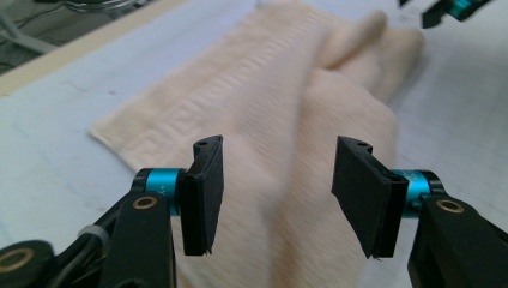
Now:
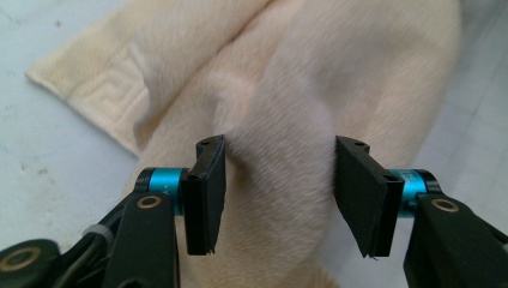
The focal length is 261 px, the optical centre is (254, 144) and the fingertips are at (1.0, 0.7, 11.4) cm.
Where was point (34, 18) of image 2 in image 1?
[94, 88]
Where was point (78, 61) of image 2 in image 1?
[127, 122]
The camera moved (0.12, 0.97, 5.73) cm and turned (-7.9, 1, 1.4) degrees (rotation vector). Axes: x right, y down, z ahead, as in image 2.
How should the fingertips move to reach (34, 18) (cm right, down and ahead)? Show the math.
Match in image 1: (94, 88)
Lens distortion: small
Without the rotation = (94, 88) rotated by (7.9, -1, -1.4) degrees = (79, 52)
Disparity in x = 79 - 34 = 45 px
Pixels from centre = 79 - 254 = -175 px
Depth = (focal length * move right - pixels from centre * move ahead) / disparity = (261 * 0.12 - (-175) * 5.73) / 45 = (31.32 - (-1002.75)) / 45 = 1034.07 / 45 = 23.0 cm
Right of the camera ~ -19.6 cm
Down from the camera ~ -11.1 cm
Offset = (right, down, depth) - fingertips = (-19.6, -11.1, 23.0) - (1.0, 0.7, 11.4) = (-20.6, -11.8, 11.6) cm
Between the fingers? no
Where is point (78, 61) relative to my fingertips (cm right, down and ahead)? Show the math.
Match in image 1: (127, 122)
Lens distortion: small
Without the rotation = (127, 122) rotated by (7.9, -1, -1.4) degrees = (118, 88)
Disparity in x = 118 - 78 = 40 px
Pixels from centre = 118 - 254 = -136 px
Depth = (focal length * move right - pixels from centre * move ahead) / disparity = (261 * 0.12 - (-136) * 5.73) / 40 = (31.32 - (-779.28)) / 40 = 810.6 / 40 = 20.3 cm
Right of the camera ~ -13.9 cm
Down from the camera ~ -6.4 cm
Offset = (right, down, depth) - fingertips = (-13.9, -6.4, 20.3) - (1.0, 0.7, 11.4) = (-14.9, -7.1, 8.9) cm
Between the fingers? no
